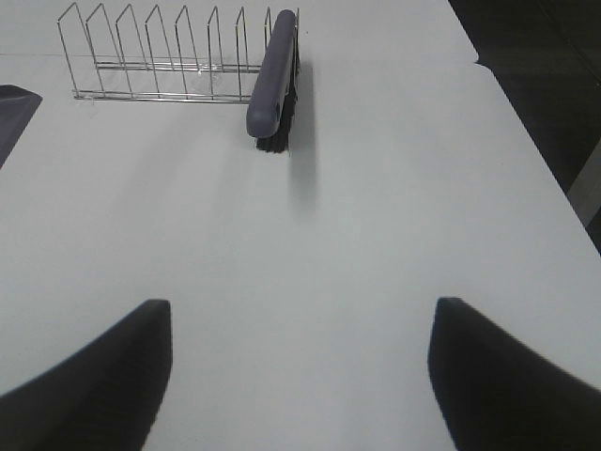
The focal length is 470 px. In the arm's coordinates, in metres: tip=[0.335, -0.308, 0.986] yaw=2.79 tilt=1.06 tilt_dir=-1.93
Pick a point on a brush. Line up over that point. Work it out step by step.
Brush: pixel (272, 81)
Where the gripper would land: below the image
Error right in the image ~ -0.016 m
Error up in the image ~ 0.326 m
Image right, in the arm's axes = (cos(yaw), sin(yaw)) = (cos(2.79), sin(2.79)) = (-0.939, 0.344)
Image up, in the arm's axes = (-sin(yaw), cos(yaw)) = (-0.344, -0.939)
Move = error right * image right + error up * image up = -0.016 * (-0.939, 0.344) + 0.326 * (-0.344, -0.939) = (-0.097, -0.312) m
New position = tip + move = (0.335, -0.308) + (-0.097, -0.312) = (0.238, -0.620) m
Length of the move = sqrt((-0.097)**2 + (-0.312)**2) = 0.327 m
Lined up to begin with (within 0.02 m)? 0.327 >= 0.02, so no
